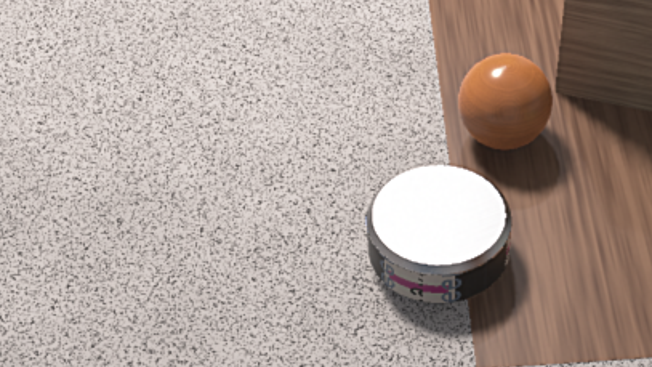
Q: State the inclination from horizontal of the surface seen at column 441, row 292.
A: 90 deg
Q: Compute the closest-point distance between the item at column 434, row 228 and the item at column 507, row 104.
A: 3.6 cm
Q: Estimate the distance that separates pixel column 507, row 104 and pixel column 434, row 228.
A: 10.0 cm
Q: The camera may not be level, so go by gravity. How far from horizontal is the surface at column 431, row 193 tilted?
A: 0 deg
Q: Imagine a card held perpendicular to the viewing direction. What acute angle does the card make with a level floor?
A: 44 deg
